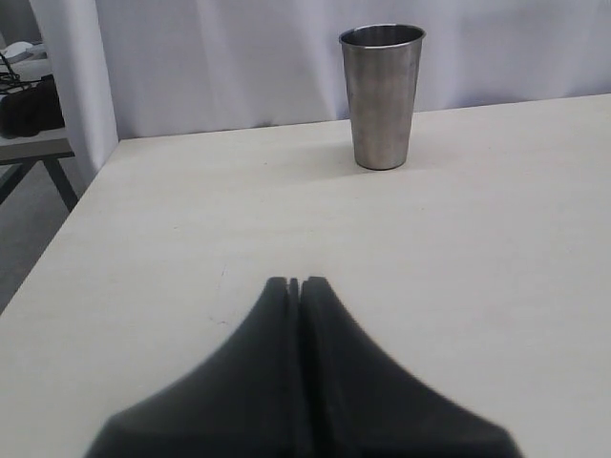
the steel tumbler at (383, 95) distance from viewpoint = 50.7cm
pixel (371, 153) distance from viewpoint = 54.8cm
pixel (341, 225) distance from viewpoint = 47.8cm
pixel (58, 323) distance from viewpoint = 40.5cm
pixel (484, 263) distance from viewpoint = 40.9cm
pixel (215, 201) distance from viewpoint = 54.5cm
